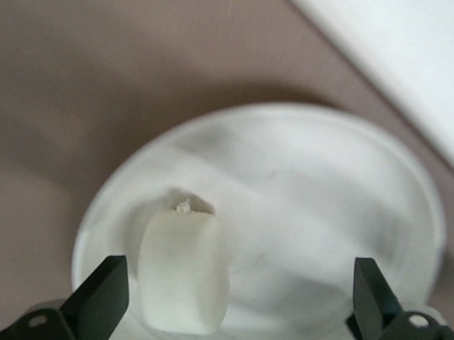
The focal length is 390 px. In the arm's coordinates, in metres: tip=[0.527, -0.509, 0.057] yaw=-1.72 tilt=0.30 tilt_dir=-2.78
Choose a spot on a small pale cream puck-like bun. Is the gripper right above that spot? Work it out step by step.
Small pale cream puck-like bun: pixel (182, 276)
Where the gripper would land: (232, 219)
Error right in the picture ≈ -0.026 m
Error up in the picture ≈ -0.005 m
Picture right, in the arm's axes = (cos(yaw), sin(yaw)) = (cos(-1.72), sin(-1.72)) = (-0.149, -0.989)
Picture up, in the arm's axes = (-sin(yaw), cos(yaw)) = (0.989, -0.149)
Move = error right · picture right + error up · picture up = -0.026 · (-0.149, -0.989) + (-0.005) · (0.989, -0.149) = (-0.001, 0.026) m
Target = tip + move = (0.527, -0.509) + (-0.001, 0.026) = (0.526, -0.483) m
Distance to move = √((-0.001)² + 0.026²) = 0.026 m
Lined up (within 0.02 m)? 0.026 ≥ 0.02, so no
